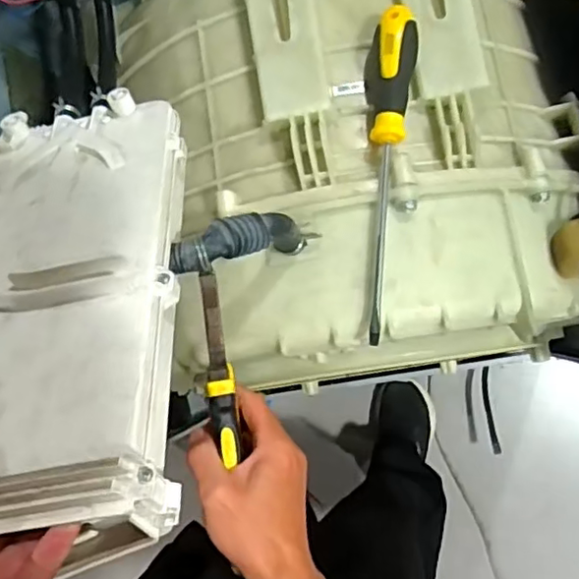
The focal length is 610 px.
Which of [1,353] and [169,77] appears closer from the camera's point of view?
[1,353]

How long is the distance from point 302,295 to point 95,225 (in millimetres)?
152

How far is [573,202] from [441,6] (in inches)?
7.52

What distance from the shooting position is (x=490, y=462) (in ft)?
3.64

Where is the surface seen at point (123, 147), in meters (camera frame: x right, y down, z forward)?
(-0.114, -0.097, 0.418)

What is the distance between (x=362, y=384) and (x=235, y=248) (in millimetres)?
873

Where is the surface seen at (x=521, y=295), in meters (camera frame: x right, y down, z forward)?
(0.174, 0.004, 0.454)

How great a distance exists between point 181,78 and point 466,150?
0.799 feet

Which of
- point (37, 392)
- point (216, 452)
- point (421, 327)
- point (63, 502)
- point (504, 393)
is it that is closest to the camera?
point (63, 502)

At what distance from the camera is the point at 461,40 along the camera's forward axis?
45.2 centimetres

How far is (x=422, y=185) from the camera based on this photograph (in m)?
0.45

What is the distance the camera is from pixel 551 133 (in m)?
0.51

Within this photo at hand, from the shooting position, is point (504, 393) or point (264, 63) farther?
point (504, 393)

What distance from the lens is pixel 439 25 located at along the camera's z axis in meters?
0.46

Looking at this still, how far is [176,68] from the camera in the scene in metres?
0.52

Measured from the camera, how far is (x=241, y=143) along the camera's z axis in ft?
1.57

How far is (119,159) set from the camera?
40.9 cm

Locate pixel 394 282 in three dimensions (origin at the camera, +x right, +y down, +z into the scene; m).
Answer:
(0.076, -0.005, 0.437)

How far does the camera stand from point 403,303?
1.447 feet

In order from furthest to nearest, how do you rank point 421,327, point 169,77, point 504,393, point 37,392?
point 504,393
point 169,77
point 421,327
point 37,392

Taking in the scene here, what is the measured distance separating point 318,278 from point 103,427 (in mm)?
198

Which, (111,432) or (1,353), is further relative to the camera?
(1,353)

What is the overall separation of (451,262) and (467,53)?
0.16 m
